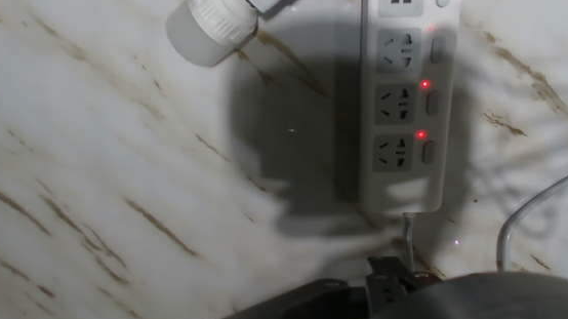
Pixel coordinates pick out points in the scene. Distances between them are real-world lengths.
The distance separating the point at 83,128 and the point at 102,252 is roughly 0.13m.
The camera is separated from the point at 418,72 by 0.36m.
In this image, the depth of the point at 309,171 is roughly 0.43m.
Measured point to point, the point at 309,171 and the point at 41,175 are 0.24m apart.
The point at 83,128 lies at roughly 0.41m from the camera.
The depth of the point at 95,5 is 0.38m.
